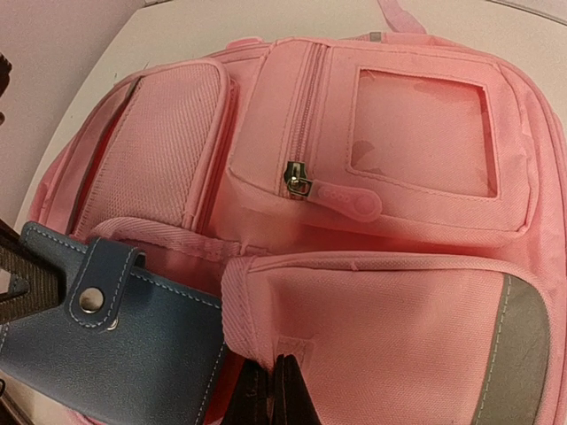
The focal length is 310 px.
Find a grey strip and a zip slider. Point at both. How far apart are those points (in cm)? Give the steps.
Grey strip: pixel (515, 380), depth ≈ 8.5 cm
Zip slider: pixel (359, 204), depth ≈ 12.4 cm
Gap across the image ≈ 9.6 cm
Depth gap = 12.4 − 8.5 = 3.9 cm
Straight-line distance = √(gap across the image² + depth gap²) = √(9.6² + 3.9²) = 10.4 cm
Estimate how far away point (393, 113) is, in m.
0.144
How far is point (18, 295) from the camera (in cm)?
9.1
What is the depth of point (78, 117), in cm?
39.2
